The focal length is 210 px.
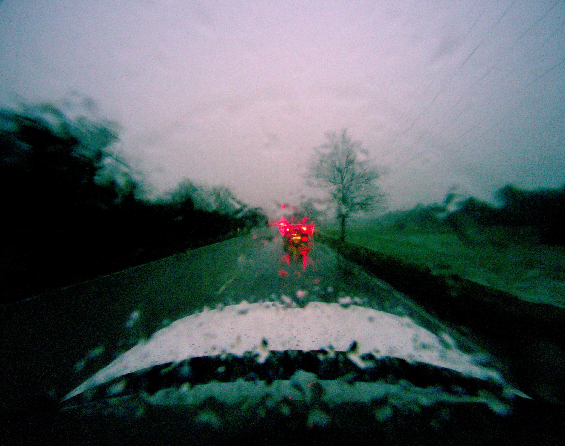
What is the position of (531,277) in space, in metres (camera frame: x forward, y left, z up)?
(16.83, -19.47, -4.41)

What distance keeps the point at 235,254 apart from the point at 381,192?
77.0 ft

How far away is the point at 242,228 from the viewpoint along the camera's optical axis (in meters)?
27.0

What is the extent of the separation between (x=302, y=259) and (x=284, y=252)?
48.0 inches

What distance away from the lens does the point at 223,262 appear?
8.21 meters

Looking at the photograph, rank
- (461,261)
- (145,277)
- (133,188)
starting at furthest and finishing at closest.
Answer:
(461,261), (133,188), (145,277)

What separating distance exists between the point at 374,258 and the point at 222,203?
29.8m

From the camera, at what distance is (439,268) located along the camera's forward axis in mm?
20448

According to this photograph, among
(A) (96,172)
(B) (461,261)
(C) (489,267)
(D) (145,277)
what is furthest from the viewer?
(B) (461,261)

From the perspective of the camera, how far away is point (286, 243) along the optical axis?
13.8 metres

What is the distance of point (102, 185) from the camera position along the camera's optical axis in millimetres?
13504

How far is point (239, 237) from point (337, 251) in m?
15.0

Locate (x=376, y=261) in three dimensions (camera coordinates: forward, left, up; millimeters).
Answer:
(7625, -3258, -1401)

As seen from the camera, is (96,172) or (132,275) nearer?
(132,275)

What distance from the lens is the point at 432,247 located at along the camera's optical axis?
38.2m

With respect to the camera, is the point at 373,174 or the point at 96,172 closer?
the point at 96,172

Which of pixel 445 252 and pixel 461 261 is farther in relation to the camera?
pixel 445 252

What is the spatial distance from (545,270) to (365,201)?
16.9m

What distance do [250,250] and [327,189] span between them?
19.9 m

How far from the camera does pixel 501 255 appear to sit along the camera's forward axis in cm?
2862

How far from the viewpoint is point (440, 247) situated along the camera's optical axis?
37.0 m

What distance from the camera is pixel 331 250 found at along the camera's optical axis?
1126 centimetres

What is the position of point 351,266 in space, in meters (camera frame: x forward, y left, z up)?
(7.40, -2.28, -1.54)
